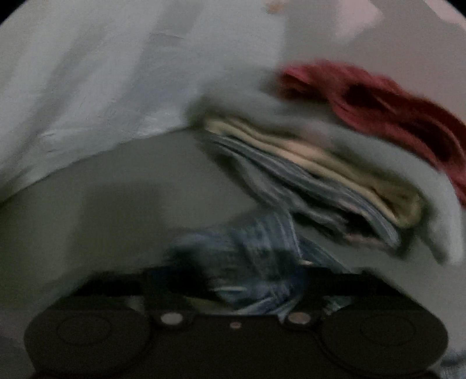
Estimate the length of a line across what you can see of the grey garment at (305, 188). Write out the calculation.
Physical size ≈ 3.8 cm
Endpoints: (293, 213), (312, 175)
Apparent size = √((312 − 293)² + (213 − 175)²) = 42 px
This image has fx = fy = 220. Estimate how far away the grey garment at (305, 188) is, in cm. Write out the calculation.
Distance from the camera = focal length × physical size / apparent size = 220 × 3.8 / 42 = 19.9 cm
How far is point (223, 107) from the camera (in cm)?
25.3
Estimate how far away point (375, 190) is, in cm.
16.3
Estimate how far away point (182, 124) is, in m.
0.35
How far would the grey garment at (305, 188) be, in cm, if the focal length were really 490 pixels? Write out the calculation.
Distance from the camera = focal length × physical size / apparent size = 490 × 3.8 / 42 = 44.3 cm
